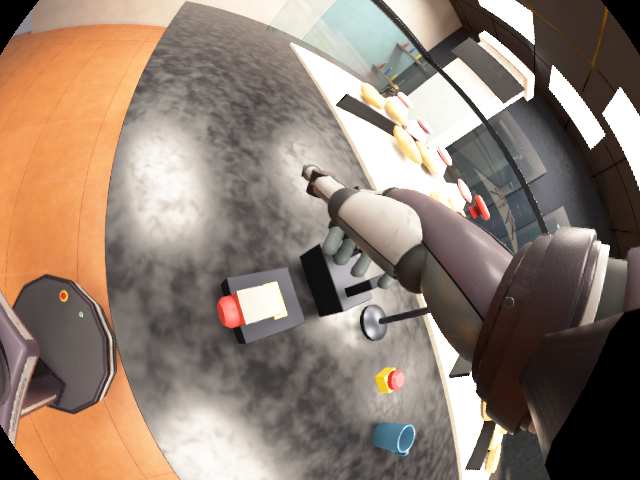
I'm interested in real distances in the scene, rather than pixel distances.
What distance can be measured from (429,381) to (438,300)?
2.367 ft

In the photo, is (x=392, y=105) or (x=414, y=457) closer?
(x=414, y=457)

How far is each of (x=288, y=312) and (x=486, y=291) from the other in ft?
1.053

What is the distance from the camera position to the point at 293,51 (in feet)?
3.355

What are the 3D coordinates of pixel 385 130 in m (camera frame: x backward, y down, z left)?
(-1.157, -0.641, -0.383)

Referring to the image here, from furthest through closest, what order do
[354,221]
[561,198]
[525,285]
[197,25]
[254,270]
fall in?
[561,198]
[197,25]
[254,270]
[354,221]
[525,285]

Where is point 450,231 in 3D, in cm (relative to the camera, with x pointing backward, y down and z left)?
(-6.9, -0.3, -4.6)

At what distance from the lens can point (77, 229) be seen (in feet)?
2.368

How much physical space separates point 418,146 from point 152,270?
153.0 cm

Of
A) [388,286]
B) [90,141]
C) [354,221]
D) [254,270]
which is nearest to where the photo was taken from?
[354,221]

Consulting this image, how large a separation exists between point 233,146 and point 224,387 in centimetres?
47.8

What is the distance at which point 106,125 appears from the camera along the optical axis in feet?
3.182

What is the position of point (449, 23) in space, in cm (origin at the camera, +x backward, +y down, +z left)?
(-270.5, -496.3, -296.9)

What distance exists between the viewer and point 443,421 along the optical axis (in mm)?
517

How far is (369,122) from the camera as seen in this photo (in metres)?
1.052

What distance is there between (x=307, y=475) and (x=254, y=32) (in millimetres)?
1799

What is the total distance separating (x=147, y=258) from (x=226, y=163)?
25.6 centimetres

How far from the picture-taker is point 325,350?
0.392 meters

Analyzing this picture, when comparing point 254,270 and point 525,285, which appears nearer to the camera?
point 525,285

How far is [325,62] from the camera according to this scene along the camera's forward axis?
1213 millimetres

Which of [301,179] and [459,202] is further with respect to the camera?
[459,202]

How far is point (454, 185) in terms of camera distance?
4.281 ft

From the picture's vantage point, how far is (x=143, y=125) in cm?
31.9
